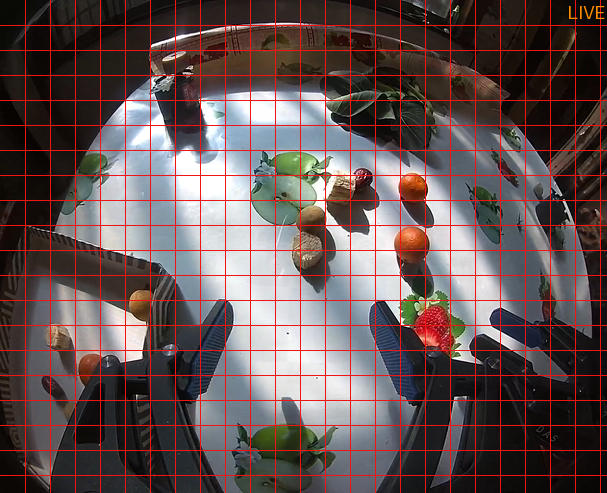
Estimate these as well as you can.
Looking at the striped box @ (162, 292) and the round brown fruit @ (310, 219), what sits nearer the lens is the striped box.
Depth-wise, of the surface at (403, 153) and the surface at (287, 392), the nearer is the surface at (287, 392).
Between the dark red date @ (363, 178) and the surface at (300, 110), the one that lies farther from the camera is the surface at (300, 110).
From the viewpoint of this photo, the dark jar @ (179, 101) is 8.9 in away.
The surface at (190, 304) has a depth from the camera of 6.6 in.
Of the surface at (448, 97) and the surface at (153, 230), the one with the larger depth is the surface at (448, 97).
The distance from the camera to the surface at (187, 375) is 2.5 in.
